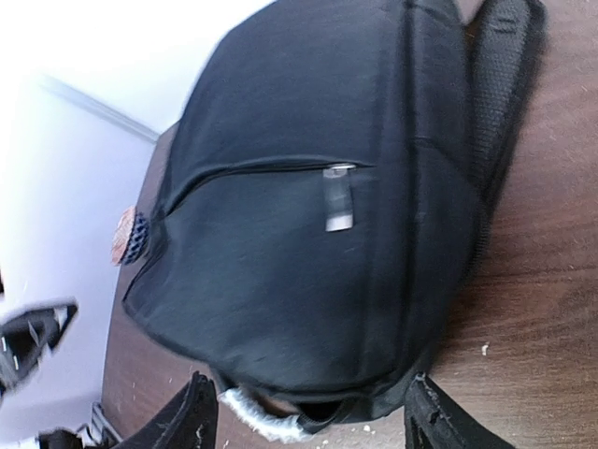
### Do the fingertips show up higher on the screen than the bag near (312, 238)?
no

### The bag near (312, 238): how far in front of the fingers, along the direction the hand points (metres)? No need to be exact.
0.06 metres

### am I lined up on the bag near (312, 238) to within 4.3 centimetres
yes

